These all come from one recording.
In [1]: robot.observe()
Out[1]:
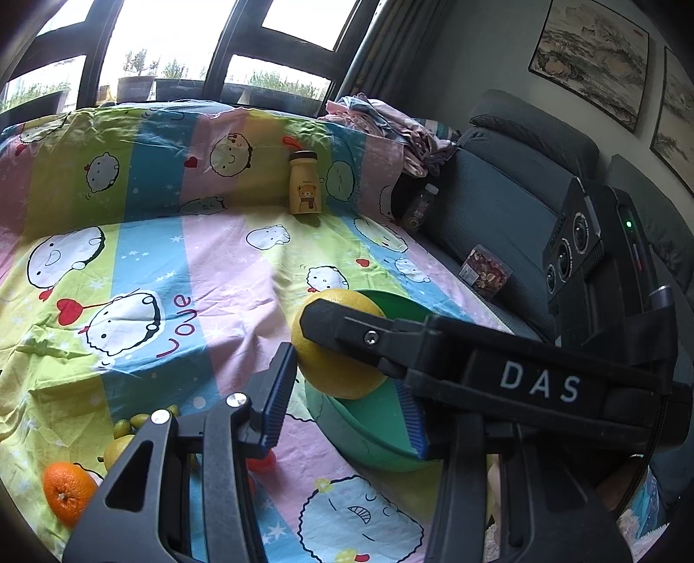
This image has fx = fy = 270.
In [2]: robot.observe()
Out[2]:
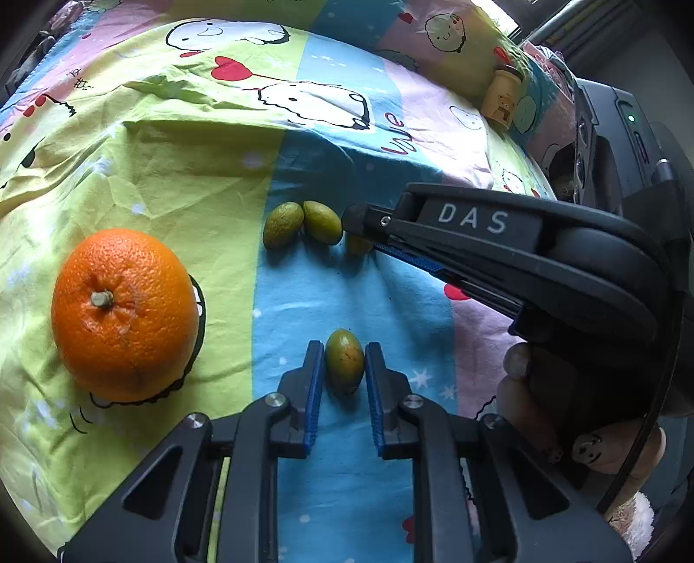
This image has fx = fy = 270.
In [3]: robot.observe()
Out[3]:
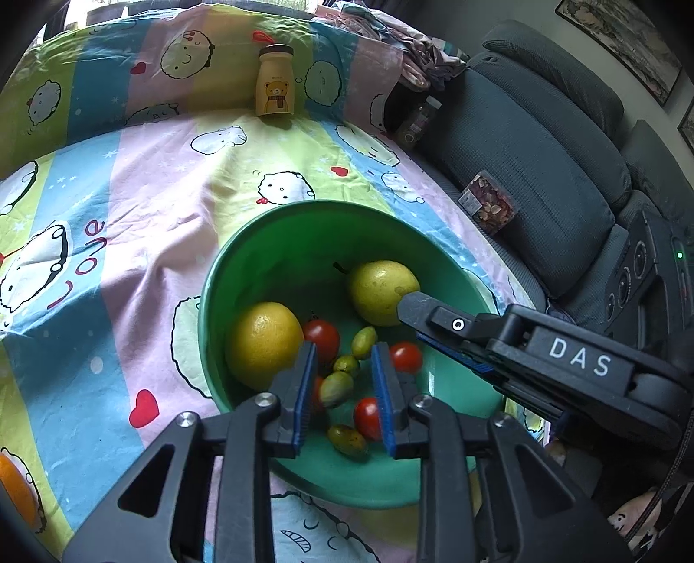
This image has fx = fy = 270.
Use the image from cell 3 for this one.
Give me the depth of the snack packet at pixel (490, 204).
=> 50 cm
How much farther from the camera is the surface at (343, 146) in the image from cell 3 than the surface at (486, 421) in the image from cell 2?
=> 37 cm
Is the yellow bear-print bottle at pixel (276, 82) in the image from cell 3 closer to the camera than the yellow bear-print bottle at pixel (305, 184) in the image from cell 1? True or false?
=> True
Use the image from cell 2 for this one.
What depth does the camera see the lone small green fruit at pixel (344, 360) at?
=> 11 cm
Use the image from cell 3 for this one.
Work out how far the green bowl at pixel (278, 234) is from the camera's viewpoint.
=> 18 cm
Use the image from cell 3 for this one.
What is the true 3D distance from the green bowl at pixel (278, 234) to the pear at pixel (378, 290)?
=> 9 cm
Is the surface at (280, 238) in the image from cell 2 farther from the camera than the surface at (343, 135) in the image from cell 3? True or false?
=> False
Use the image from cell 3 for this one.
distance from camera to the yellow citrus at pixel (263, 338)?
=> 14 cm
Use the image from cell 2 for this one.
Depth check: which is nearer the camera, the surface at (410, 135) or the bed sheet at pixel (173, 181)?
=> The bed sheet at pixel (173, 181)
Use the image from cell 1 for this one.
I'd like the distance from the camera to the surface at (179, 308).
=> 27 cm
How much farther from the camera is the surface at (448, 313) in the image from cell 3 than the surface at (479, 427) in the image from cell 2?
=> 5 cm
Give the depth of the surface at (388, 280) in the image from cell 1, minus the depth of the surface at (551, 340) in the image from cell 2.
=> 42 cm
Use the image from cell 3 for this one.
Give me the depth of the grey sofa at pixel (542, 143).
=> 49 cm
